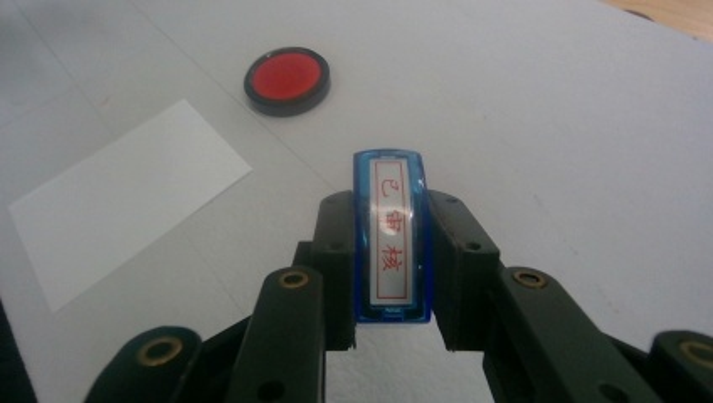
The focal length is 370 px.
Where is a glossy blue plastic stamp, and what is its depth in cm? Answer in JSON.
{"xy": [392, 256], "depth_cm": 9.3}
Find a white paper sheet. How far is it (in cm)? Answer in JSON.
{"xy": [105, 209], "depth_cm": 25.5}
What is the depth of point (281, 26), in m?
0.347
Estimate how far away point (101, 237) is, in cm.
24.3
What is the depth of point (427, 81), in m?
0.290
